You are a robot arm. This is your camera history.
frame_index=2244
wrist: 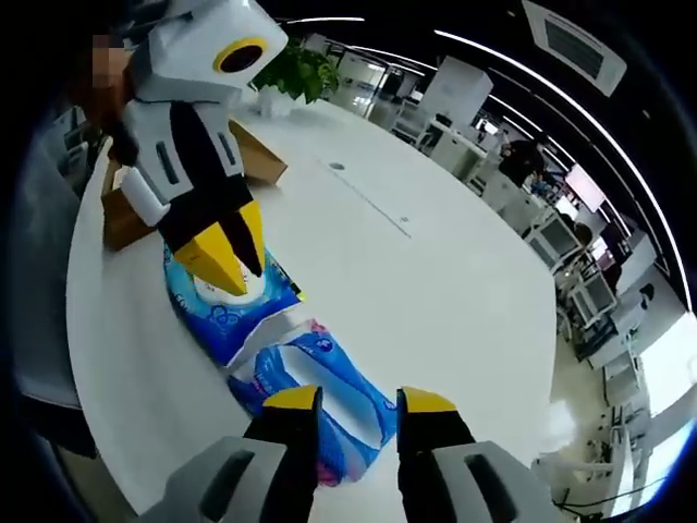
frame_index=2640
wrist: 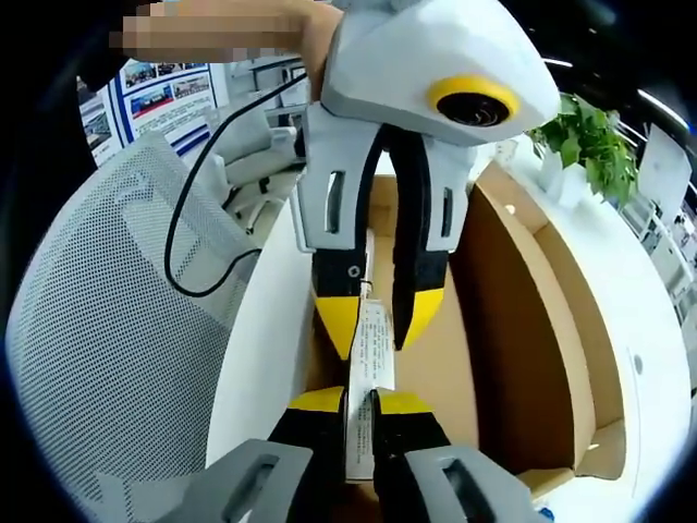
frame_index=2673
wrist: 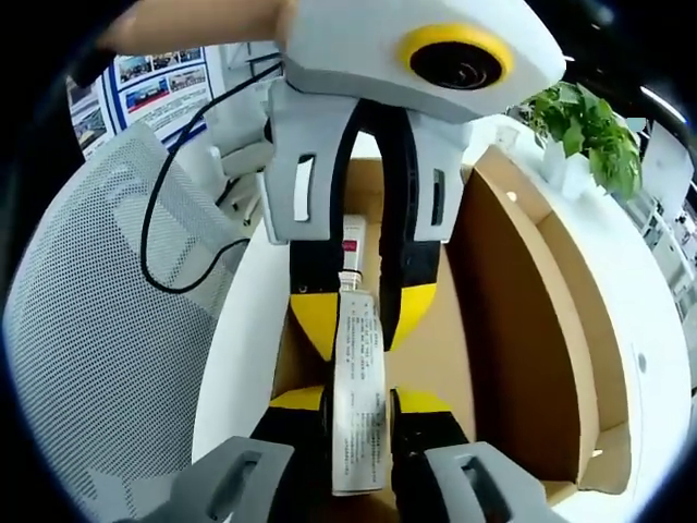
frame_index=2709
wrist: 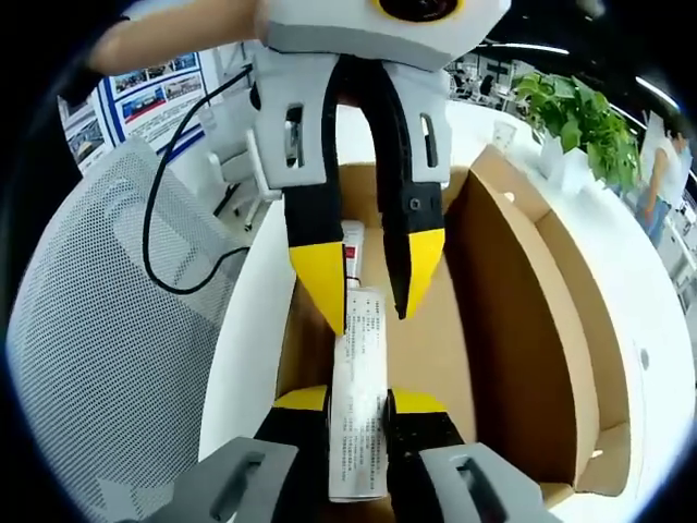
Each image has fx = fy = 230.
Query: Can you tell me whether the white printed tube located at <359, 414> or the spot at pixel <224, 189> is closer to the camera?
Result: The white printed tube located at <359, 414>.
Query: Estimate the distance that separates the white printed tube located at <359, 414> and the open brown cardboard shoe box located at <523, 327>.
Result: 4.9 inches.
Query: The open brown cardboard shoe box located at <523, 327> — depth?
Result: 5.2 inches.
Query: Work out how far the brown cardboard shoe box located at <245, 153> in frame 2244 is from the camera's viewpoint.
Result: 10.3 inches.
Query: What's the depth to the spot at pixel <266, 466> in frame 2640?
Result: 1.8 inches.
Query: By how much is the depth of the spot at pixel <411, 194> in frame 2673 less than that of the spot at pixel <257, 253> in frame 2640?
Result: 8.1 inches.
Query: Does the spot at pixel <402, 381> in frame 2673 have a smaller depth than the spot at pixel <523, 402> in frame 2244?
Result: Yes.
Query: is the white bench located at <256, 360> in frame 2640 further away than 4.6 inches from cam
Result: Yes.
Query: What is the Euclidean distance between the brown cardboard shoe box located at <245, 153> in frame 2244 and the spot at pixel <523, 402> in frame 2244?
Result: 23.0 inches.
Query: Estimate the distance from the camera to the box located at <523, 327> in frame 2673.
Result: 5.2 inches.
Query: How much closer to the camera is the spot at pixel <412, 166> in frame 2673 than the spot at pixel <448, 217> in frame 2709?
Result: 6.7 inches.
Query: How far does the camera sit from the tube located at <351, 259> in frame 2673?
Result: 8.2 inches.
